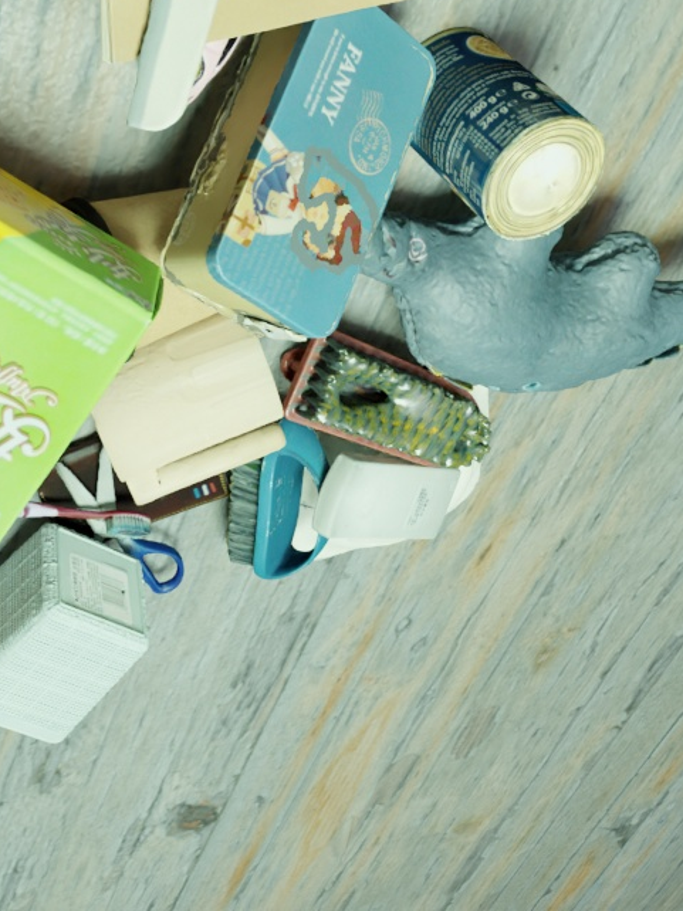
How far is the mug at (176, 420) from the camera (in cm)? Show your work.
Edge pixels: (101, 441), (271, 370)
True size across the line of sight ≈ 11.0 cm
Apparent size = sqrt((271 - 101)^2 + (441 - 370)^2) = 184 px
Focal length ≈ 1300 px
Distance = focal length * true size / apparent size = 1300 * 11.0 / 184 = 77.7 cm
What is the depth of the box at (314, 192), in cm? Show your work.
Edge pixels: (361, 9), (238, 319)
True size across the line of sight ≈ 17.2 cm
Apparent size = sqrt((361 - 238)^2 + (319 - 9)^2) = 334 px
Distance = focal length * true size / apparent size = 1300 * 17.2 / 334 = 66.9 cm
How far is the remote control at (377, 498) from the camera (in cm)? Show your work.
Edge pixels: (318, 495), (448, 511)
True size across the line of sight ≈ 8.8 cm
Apparent size = sqrt((448 - 318)^2 + (511 - 495)^2) = 131 px
Distance = focal length * true size / apparent size = 1300 * 8.8 / 131 = 87.3 cm
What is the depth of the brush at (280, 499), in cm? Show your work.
Edge pixels: (283, 420), (281, 577)
True size across the line of sight ≈ 10.6 cm
Apparent size = sqrt((283 - 281)^2 + (577 - 420)^2) = 157 px
Distance = focal length * true size / apparent size = 1300 * 10.6 / 157 = 87.8 cm
